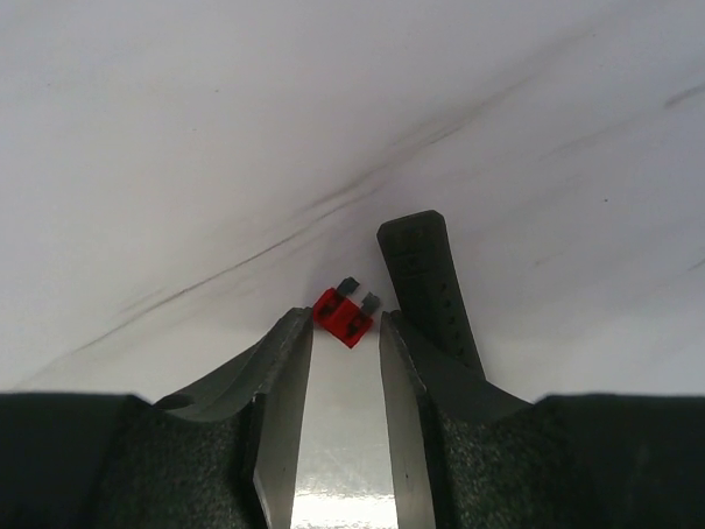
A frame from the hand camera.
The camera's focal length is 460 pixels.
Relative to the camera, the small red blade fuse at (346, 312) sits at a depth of 147 mm.
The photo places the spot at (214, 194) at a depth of 146 mm.
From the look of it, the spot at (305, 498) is 162 mm from the camera.
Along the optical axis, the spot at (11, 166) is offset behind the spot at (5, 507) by 117 mm.
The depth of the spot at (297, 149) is 143 mm.
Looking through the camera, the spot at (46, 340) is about 154 mm away.
